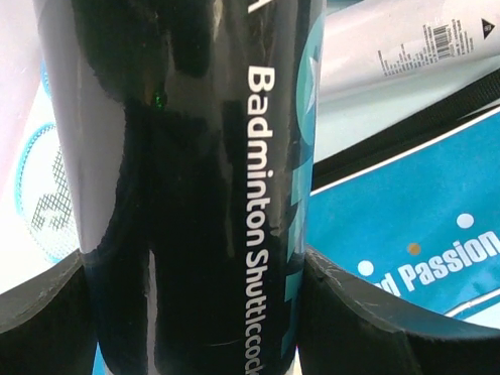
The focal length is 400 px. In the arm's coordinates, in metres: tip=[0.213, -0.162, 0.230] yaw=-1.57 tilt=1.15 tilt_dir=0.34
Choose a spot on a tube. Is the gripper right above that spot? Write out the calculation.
Tube: at (449, 17)
Spot straight below the gripper: (357, 251)
Gap right in the image ≈ 0.081 m
Gap up in the image ≈ 0.145 m
Image right, in the arm's axes = (cos(yaw), sin(yaw)) = (cos(-1.57), sin(-1.57)) = (0.001, -1.000)
Image up, in the arm's axes = (-sin(yaw), cos(yaw)) = (1.000, 0.001)
Move = gap right * image right + gap up * image up = 0.081 * (0.001, -1.000) + 0.145 * (1.000, 0.001) = (0.145, -0.081) m
Target = tip + move = (0.213, -0.162) + (0.145, -0.081) = (0.358, -0.243) m
Length of the move = sqrt(0.145^2 + (-0.081)^2) = 0.166 m
Lined up (within 0.02 m)? 0.166 >= 0.02, so no
